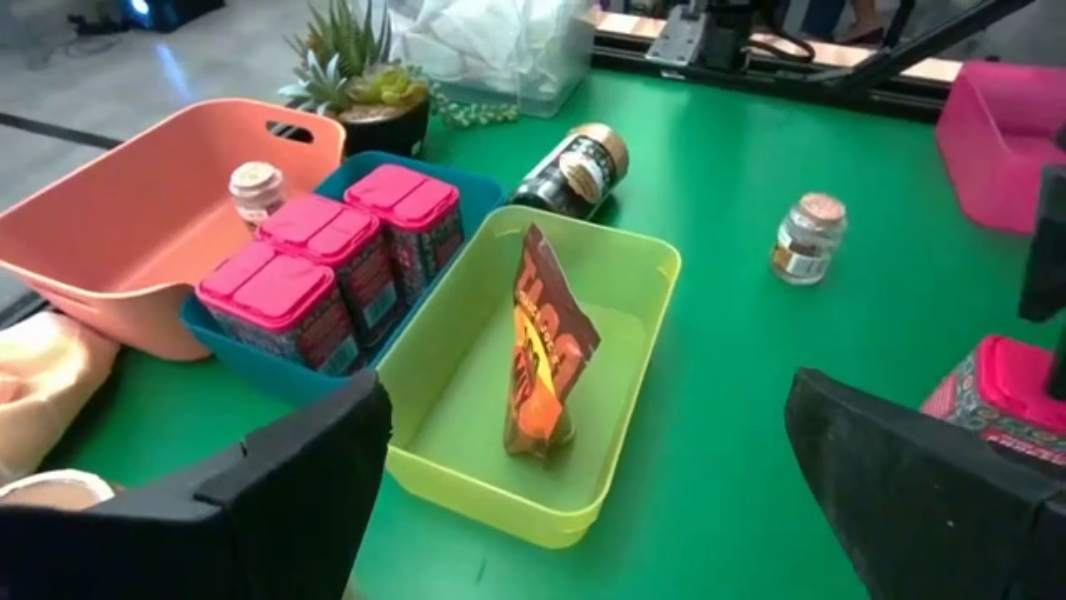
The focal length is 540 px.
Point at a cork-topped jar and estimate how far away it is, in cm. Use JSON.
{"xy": [806, 239], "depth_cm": 38.0}
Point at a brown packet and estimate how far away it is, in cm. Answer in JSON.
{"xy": [542, 360], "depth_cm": 24.6}
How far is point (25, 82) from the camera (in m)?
2.588
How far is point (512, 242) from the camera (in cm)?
37.3
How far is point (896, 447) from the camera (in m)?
0.077
